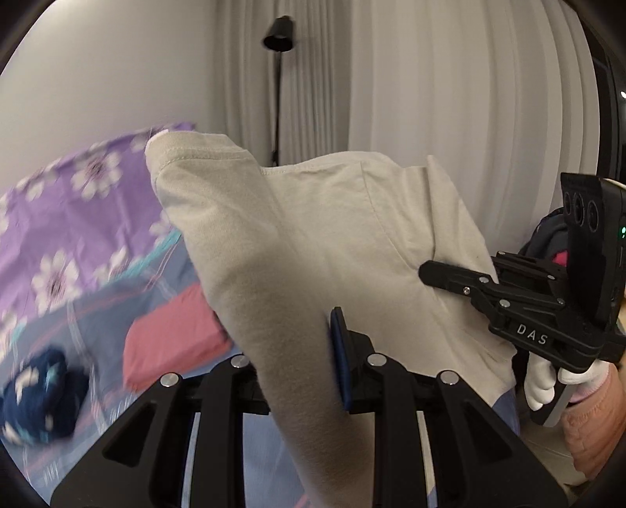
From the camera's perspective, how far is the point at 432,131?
2.226 ft

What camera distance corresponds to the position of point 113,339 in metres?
0.423

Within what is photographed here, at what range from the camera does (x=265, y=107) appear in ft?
3.416

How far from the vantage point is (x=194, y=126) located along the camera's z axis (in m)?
1.153

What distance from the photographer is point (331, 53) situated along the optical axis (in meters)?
0.723

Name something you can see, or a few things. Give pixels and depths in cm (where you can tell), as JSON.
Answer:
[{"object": "folded pink garment", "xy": [172, 336], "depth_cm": 39.8}, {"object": "purple floral sheet", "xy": [59, 203]}, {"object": "blue bedspread", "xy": [94, 313]}, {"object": "beige T-shirt", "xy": [313, 242]}]

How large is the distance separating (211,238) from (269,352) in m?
0.052

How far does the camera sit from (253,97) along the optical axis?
1.023m

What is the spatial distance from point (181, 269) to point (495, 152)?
43.65 inches

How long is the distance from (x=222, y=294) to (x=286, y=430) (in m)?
0.059

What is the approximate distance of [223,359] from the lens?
0.338 m

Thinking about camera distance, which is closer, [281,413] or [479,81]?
[281,413]

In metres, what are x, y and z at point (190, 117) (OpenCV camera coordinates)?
(-0.693, -0.797, 1.112)

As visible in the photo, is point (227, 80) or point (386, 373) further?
point (227, 80)

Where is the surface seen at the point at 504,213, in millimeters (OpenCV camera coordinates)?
(734, -156, 677)

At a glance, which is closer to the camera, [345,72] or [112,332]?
[112,332]

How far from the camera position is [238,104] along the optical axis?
3.580 feet

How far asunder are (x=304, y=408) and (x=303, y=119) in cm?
108.6
